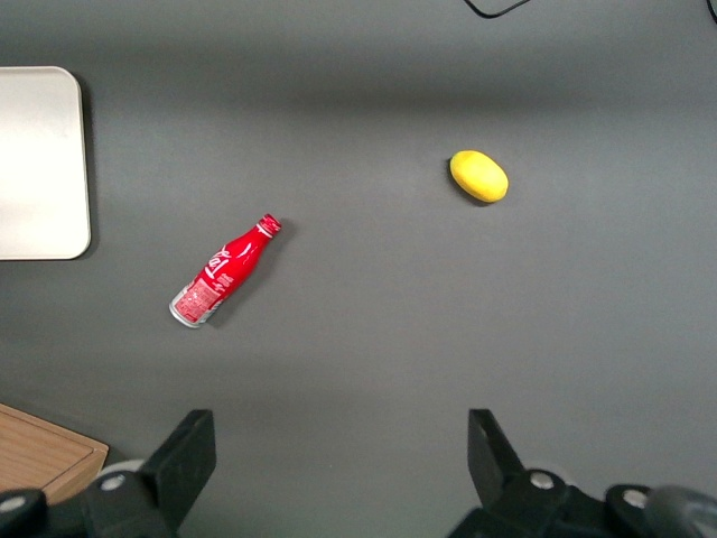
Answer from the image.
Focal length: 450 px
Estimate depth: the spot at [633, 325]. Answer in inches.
24
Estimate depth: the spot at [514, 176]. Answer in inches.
23
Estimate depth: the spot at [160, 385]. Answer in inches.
24
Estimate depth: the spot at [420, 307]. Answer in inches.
24
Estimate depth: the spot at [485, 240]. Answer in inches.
23
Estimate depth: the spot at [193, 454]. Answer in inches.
5
